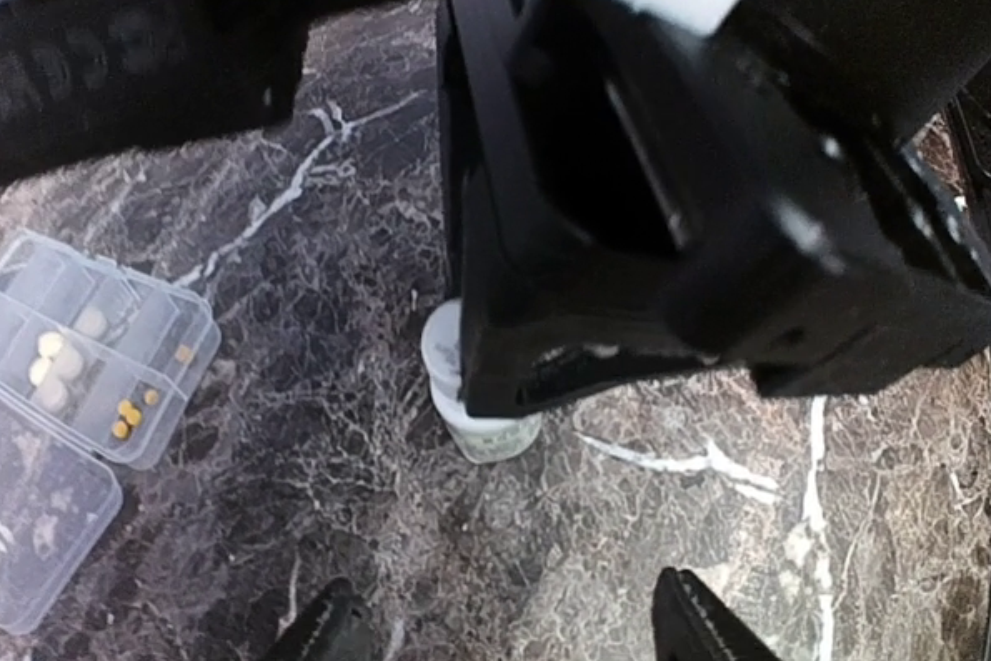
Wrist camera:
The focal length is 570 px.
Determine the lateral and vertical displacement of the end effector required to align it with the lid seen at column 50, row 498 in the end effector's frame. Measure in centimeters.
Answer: 16.3 to the left, 3.9 down
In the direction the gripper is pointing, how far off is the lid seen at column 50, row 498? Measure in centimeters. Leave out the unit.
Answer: 4.6
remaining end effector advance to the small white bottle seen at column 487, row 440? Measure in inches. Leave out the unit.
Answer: 2.5
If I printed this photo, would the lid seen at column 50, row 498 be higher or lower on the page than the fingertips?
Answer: higher
